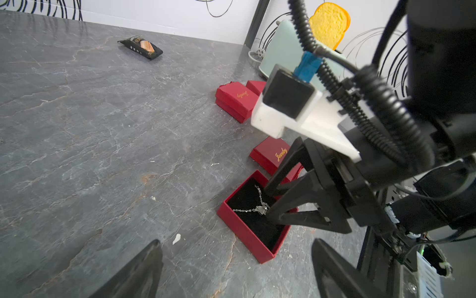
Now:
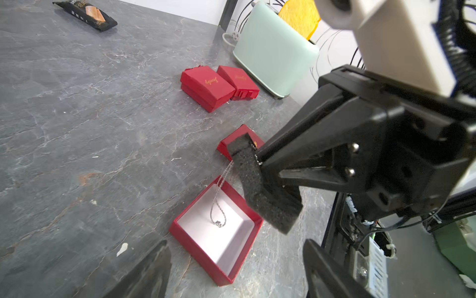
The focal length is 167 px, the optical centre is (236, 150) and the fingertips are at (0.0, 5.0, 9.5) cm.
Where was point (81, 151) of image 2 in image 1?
[142, 157]
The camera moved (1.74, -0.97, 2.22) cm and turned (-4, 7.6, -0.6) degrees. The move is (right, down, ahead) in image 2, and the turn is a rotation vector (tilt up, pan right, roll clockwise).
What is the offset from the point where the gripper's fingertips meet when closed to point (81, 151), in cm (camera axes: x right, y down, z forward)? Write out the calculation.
In image 1: (142, 157)
Lens distortion: small
With the camera's turn undone = (142, 157) rotated by (4, -7.6, 0.6) degrees = (110, 144)
Disparity in x = 110 − 81 = 29 px
Pixels from centre = 110 − 236 = -126 px
Depth = (focal length × move right − pixels from centre × move ahead) ÷ disparity = (167 × 1.74 − (-126) × 2.22) ÷ 29 = (290.58 − (-279.72)) ÷ 29 = 570.3 ÷ 29 = 19.7 cm
Right of the camera = (x − centre x) × depth ÷ focal length = (81 − 236) × 19.7 ÷ 167 = -18.3 cm
Down from the camera = (y − centre y) × depth ÷ focal length = (151 − 150) × 19.7 ÷ 167 = 0.1 cm
Offset = (right, down, depth) − fingertips = (-18.3, 0.1, 19.7) − (0.0, 5.0, 9.5) = (-18.3, -4.9, 10.2) cm
Between the fingers? no
